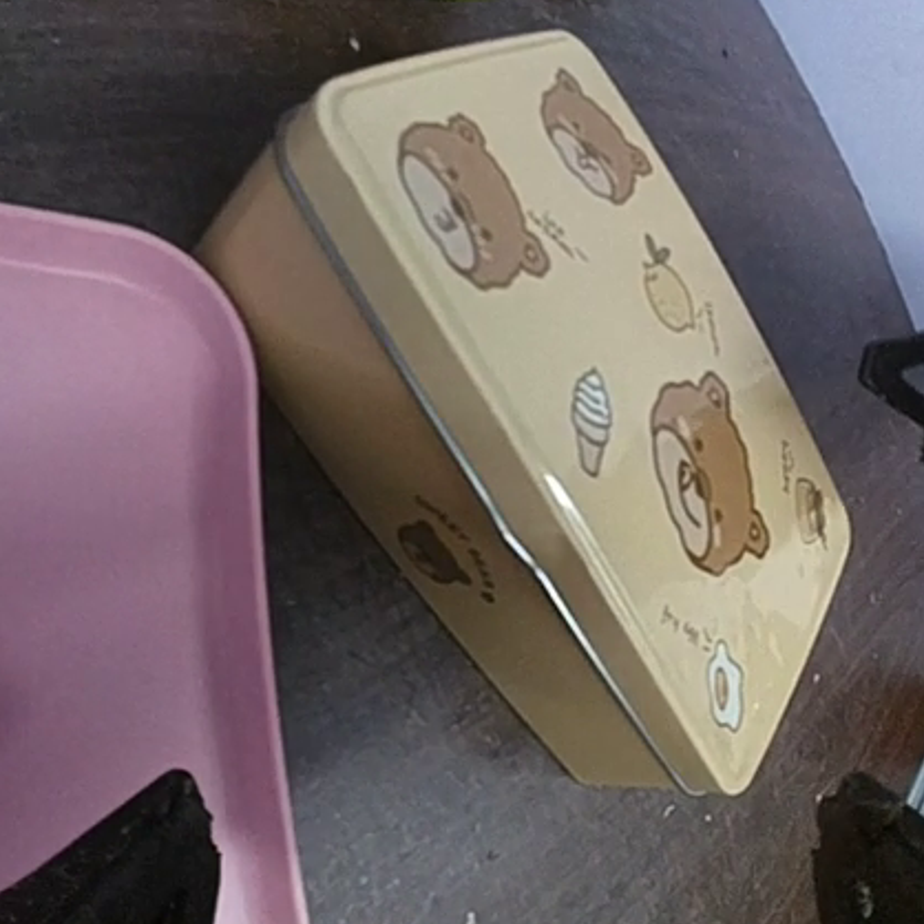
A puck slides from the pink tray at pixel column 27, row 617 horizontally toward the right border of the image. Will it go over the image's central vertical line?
yes
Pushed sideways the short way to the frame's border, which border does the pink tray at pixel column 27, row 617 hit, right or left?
left
